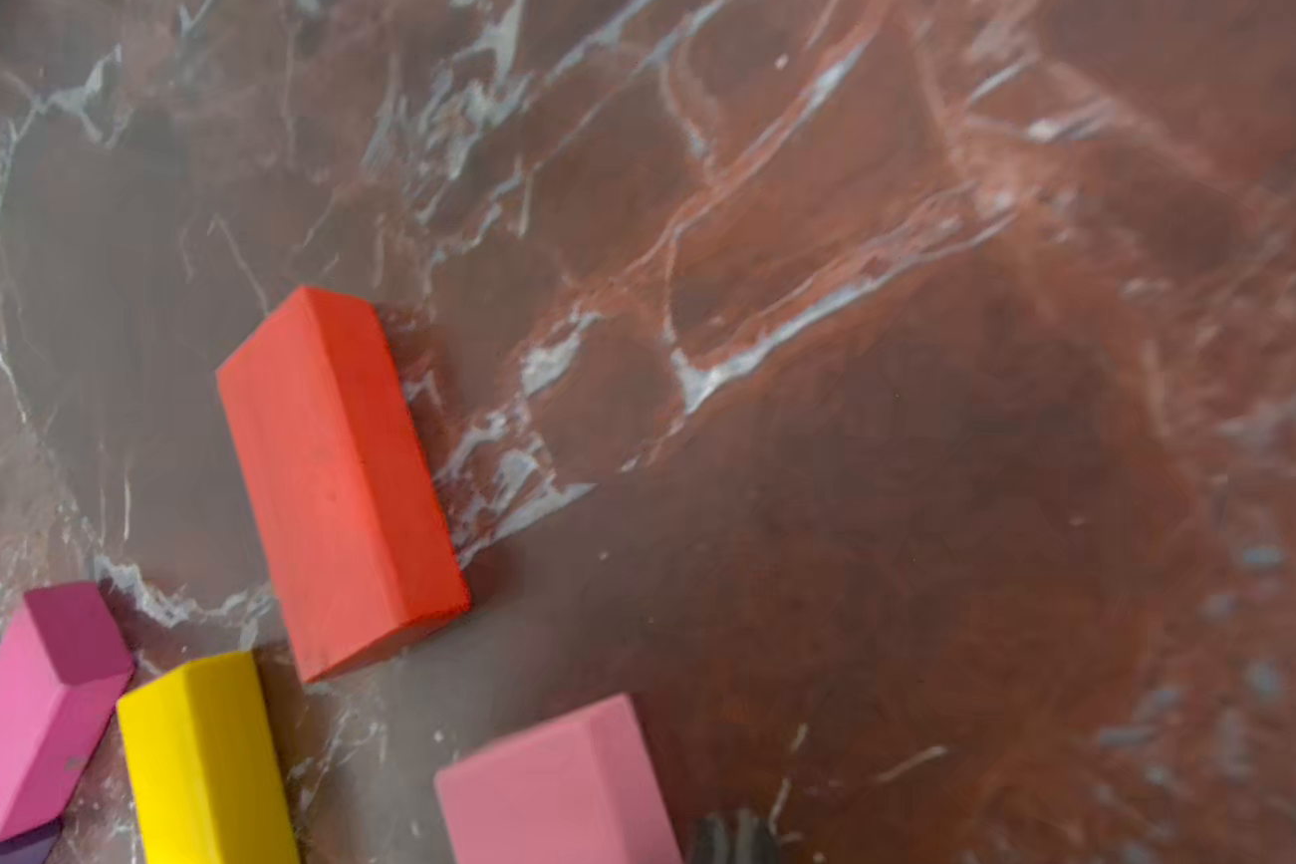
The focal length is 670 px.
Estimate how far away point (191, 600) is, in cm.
15.9
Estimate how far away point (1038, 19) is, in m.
0.081
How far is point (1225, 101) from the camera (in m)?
0.073
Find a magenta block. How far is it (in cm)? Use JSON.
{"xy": [553, 801], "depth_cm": 9.6}
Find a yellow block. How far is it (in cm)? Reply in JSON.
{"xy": [207, 785], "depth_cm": 13.3}
